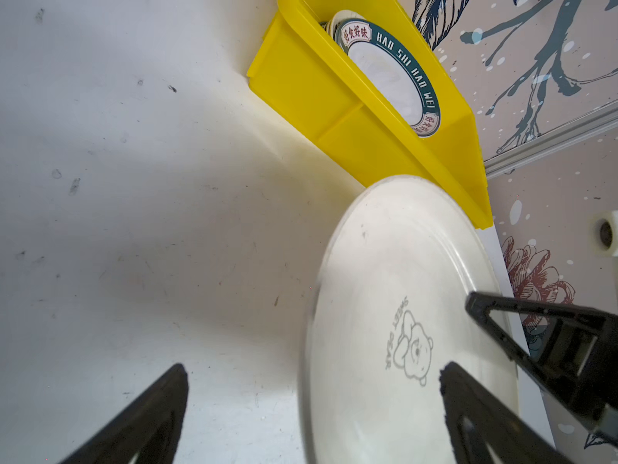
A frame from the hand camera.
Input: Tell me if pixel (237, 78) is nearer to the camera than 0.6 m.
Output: yes
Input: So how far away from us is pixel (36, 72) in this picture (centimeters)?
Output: 16.6
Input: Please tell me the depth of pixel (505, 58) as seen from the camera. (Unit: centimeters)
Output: 50.2
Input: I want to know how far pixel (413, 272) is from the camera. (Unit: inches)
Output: 7.2
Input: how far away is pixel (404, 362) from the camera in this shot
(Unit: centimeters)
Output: 16.0
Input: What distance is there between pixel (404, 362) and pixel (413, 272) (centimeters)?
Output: 5.6
